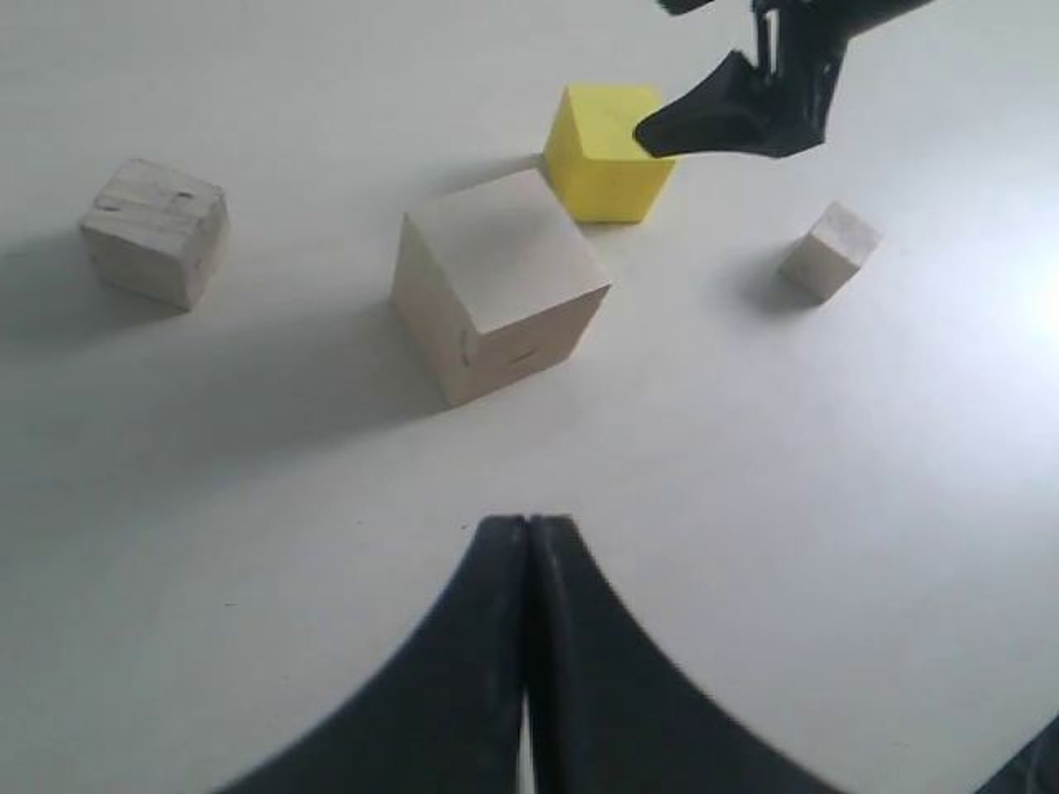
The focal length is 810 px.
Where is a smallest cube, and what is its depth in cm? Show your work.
Location: (839, 243)
Opposite edges: (807, 235), (856, 274)
Span in the image = √((856 - 807)² + (274 - 235)²) = 63 px
True span ≈ 3.9 cm
Depth = focal length × true span / span in the image = 810 × 3.9 / 63 = 50.1 cm
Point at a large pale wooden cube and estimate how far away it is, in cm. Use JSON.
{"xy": [502, 285], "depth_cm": 39.3}
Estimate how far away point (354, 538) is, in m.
0.399
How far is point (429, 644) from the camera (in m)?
0.081
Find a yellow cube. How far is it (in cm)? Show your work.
Location: (604, 177)
Opposite edges: (609, 85), (609, 220)
Span in the image = 220 - 85 = 135 px
True span ≈ 8.2 cm
Depth = focal length × true span / span in the image = 810 × 8.2 / 135 = 49.2 cm
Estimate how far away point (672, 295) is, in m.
0.517
